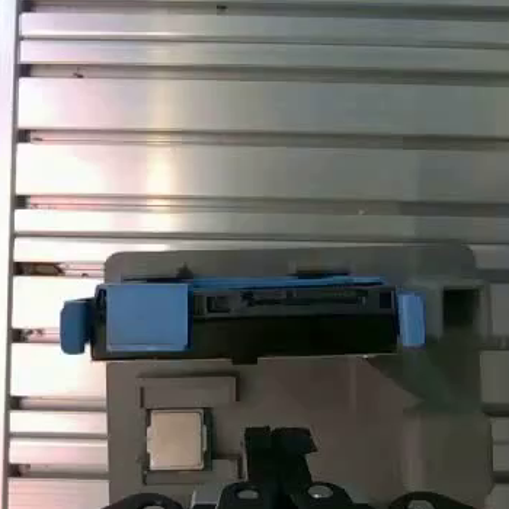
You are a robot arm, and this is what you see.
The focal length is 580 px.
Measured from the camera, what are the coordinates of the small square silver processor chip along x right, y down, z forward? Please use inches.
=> [-1.3, 4.5, 12.7]
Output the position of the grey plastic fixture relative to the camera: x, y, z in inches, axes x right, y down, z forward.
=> [2.7, 4.2, 13.1]
